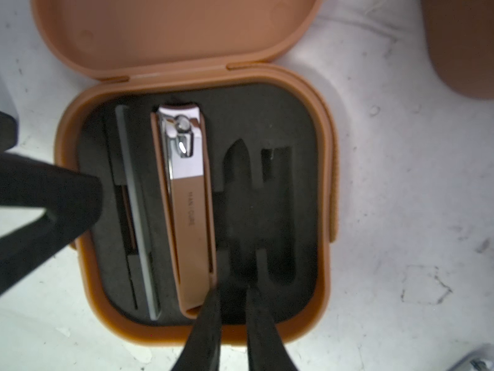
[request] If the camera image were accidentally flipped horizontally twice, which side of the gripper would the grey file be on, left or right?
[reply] Left.
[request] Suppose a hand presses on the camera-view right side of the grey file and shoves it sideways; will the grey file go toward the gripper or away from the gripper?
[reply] Away from the gripper.
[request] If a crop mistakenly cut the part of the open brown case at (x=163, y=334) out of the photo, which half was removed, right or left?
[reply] Left.
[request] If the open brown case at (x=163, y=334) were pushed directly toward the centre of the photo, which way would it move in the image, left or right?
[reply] Right.
